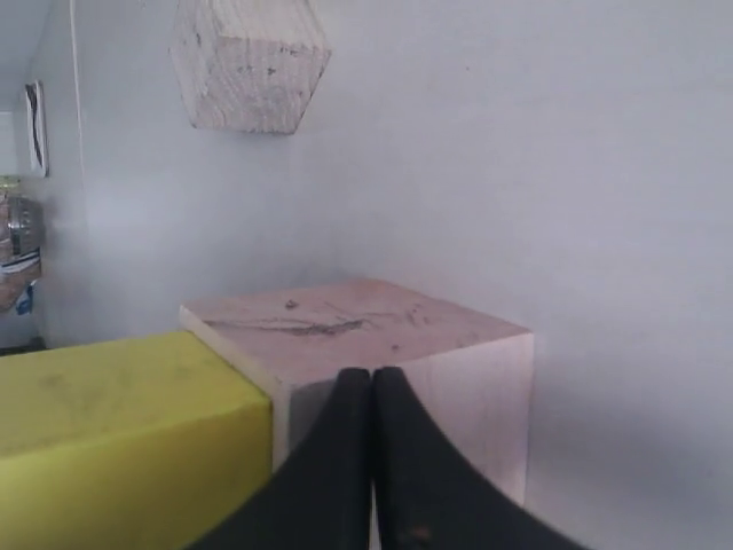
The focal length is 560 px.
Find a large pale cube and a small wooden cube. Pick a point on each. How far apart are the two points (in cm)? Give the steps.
Large pale cube: at (250, 57), depth ≈ 23.8 cm
Small wooden cube: at (464, 358), depth ≈ 14.6 cm
Offset in the image plane ≈ 13.2 cm
Depth offset = 23.8 − 14.6 = 9.2 cm
Total distance = √(offset in the image plane² + depth offset²) = √(13.2² + 9.2²) = 16.1 cm
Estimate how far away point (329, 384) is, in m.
0.122
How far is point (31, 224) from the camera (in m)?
1.249
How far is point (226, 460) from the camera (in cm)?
12.5
